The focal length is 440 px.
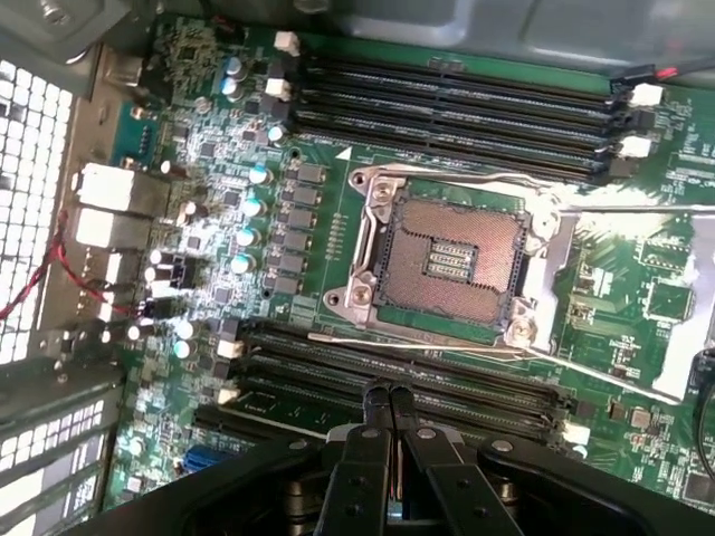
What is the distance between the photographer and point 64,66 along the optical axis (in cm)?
17.0

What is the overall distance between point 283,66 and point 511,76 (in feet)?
0.322

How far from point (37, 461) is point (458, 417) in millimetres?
171

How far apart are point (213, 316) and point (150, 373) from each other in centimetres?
4.4

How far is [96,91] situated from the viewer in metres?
0.187

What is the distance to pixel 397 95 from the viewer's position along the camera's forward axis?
0.193 metres

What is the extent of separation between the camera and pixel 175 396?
21.4 centimetres

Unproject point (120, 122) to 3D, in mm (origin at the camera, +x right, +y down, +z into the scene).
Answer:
(-111, -70, 203)

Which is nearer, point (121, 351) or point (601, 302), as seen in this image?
point (601, 302)

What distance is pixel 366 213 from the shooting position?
0.196 m

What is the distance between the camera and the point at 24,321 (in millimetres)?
176

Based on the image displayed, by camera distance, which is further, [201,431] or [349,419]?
[201,431]

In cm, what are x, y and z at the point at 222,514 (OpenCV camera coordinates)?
(-2.5, 4.6, 8.3)

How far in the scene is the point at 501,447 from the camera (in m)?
0.102

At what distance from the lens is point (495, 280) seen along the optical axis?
0.189m

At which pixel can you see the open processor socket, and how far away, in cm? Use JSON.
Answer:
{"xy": [448, 257], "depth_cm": 19.3}

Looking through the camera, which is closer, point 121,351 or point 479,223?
point 479,223

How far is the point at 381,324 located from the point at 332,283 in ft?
0.096
